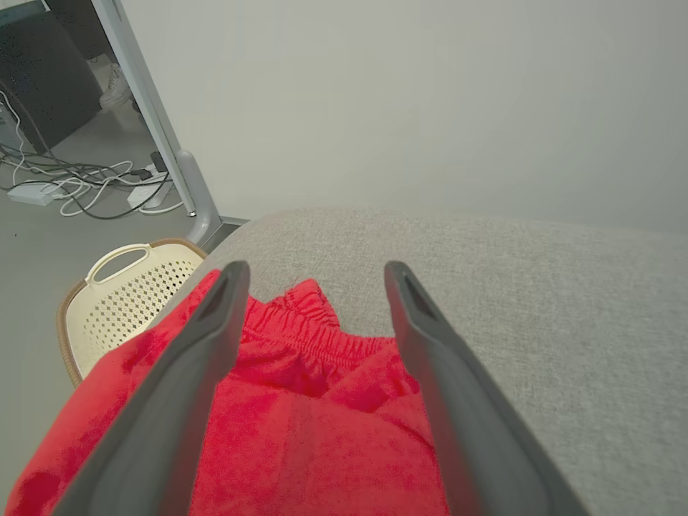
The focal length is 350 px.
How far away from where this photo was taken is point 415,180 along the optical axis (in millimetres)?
567

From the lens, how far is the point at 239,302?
0.294 ft

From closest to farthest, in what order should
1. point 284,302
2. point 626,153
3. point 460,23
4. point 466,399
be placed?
1. point 466,399
2. point 284,302
3. point 460,23
4. point 626,153

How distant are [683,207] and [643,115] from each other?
15.0 centimetres

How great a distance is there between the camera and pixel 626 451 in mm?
142

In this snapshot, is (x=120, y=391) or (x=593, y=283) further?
(x=593, y=283)

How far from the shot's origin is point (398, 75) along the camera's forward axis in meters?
0.464

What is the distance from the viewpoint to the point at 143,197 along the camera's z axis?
1.014m

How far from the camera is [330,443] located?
124mm

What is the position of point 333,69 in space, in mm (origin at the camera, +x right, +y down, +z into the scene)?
(-14, -266, 485)

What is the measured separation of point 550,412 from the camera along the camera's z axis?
0.157 meters

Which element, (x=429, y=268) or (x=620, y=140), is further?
(x=620, y=140)

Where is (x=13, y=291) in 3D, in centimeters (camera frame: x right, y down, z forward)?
(-83.3, 8.5, 82.4)

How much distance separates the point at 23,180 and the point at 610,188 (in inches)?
68.04

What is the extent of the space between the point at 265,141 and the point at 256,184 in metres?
0.106

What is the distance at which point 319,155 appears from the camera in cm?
59.2

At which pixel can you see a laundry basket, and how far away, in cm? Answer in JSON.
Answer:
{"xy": [120, 300], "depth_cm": 61.9}

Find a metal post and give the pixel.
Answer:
(156, 128)

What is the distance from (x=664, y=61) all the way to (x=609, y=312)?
1.175 ft
